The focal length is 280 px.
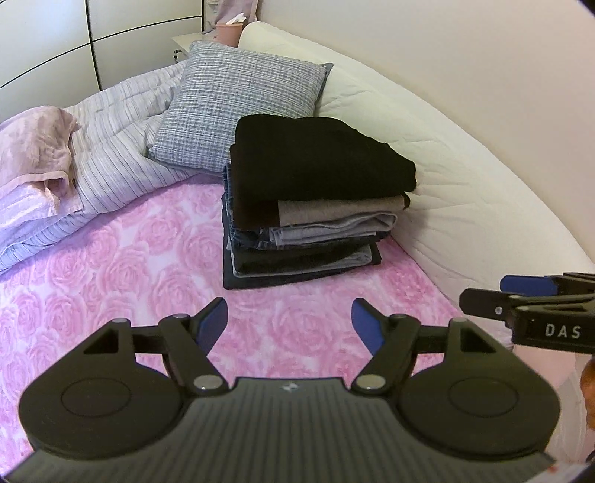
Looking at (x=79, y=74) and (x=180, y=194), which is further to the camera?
(x=79, y=74)

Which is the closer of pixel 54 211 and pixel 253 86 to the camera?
pixel 54 211

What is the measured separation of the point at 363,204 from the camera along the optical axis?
43.6cm

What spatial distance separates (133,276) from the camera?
0.545 metres

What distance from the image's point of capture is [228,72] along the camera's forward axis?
2.020ft

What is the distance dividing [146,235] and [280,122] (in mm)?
407

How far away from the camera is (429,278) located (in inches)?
23.02

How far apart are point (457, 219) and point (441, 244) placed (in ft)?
0.220

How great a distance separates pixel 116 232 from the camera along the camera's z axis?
0.604m

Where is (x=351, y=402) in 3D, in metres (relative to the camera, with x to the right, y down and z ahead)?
(0.014, 0.037, 0.055)

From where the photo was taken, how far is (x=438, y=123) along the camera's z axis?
1.805ft

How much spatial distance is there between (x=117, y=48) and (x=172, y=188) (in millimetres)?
1433

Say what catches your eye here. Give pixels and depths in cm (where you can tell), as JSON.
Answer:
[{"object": "pink rose-patterned bedcover", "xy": [111, 282], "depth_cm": 52.9}, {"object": "striped duvet", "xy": [119, 148], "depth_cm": 61.2}, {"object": "cream padded headboard", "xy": [464, 185], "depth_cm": 47.4}, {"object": "pink blanket", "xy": [33, 148]}, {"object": "grey checked pillow", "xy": [242, 104], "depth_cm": 62.2}, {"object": "folded black garment", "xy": [312, 156], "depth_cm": 40.2}]

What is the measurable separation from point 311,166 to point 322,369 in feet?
1.127

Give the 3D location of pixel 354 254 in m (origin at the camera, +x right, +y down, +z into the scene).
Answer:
(0.131, 0.029, 0.564)

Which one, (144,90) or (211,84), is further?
(144,90)

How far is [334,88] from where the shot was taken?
2.268ft

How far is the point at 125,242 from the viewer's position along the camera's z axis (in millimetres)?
592
